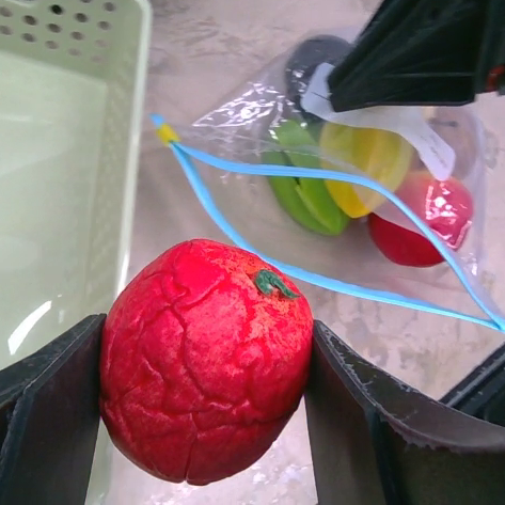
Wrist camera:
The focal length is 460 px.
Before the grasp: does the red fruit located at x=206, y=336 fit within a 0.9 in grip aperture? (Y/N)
N.
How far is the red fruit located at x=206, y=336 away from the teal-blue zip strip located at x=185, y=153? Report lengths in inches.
7.7 in.
